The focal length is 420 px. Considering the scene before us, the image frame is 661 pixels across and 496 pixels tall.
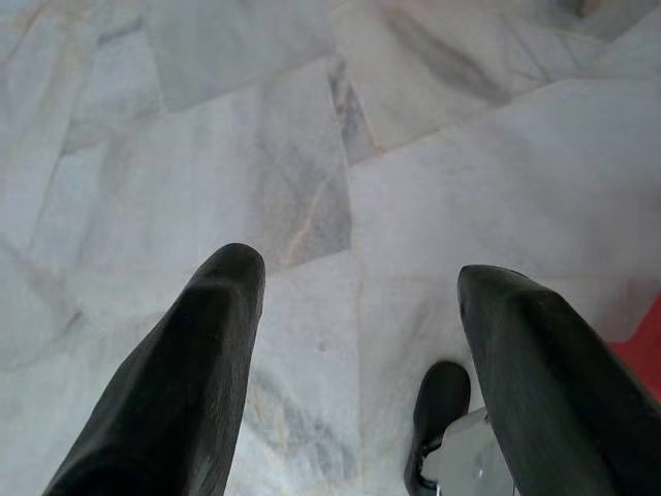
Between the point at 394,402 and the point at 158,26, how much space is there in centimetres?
79.3

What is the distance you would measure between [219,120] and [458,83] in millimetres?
403

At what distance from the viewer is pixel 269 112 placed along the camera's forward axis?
712mm

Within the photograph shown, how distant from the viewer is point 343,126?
688 millimetres

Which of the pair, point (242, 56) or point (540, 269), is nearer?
point (540, 269)

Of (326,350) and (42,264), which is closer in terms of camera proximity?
(326,350)

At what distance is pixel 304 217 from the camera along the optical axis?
0.67m

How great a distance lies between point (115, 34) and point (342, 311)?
2.262 feet

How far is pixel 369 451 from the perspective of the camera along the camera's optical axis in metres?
0.60

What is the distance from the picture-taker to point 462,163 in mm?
653

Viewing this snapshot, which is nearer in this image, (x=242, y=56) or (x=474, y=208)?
(x=474, y=208)

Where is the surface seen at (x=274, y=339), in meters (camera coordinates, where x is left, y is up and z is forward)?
(0.091, -0.141, 0.638)

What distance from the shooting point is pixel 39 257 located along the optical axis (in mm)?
719

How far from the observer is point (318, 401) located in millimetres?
615

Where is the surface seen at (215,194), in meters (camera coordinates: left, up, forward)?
(0.196, 0.085, 0.698)

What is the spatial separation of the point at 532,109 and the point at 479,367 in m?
0.68

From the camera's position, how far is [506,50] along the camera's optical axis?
68.3 cm

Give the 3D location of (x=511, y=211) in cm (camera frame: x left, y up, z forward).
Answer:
(-26.6, 5.3, 63.1)

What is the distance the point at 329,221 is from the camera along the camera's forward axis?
2.166 feet

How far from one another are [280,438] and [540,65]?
0.71 meters

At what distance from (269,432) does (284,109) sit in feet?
1.68
